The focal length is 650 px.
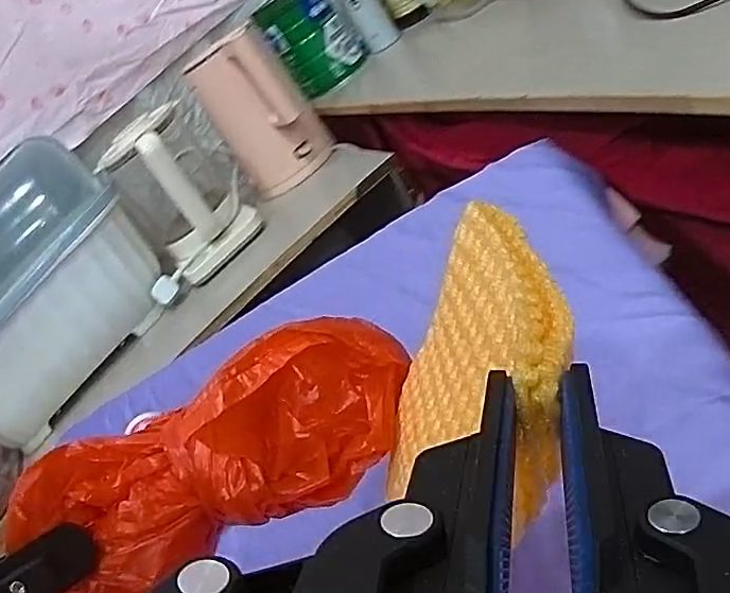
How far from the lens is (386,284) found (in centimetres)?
54.8

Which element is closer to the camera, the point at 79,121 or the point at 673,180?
the point at 673,180

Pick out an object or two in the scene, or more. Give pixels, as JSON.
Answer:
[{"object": "orange foam net sleeve", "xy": [482, 323]}]

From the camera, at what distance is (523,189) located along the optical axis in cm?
53.3

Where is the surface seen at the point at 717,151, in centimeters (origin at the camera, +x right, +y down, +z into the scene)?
(31.9, -13.2, 52.9)

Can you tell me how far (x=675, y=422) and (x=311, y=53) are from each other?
0.906 metres

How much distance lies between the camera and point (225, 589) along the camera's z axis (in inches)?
2.88

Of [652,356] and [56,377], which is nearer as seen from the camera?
[652,356]

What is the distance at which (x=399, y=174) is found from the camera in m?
0.864

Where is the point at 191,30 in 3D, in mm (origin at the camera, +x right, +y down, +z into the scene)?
(-320, -440, 1048)

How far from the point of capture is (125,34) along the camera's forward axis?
38.91 inches

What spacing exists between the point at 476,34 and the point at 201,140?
1.629 ft

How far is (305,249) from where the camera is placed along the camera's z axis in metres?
0.832

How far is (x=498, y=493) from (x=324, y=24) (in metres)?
1.052

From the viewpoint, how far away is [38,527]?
207mm

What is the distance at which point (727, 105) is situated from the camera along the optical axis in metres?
0.395

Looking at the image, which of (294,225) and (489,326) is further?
(294,225)

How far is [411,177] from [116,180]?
43.8 centimetres
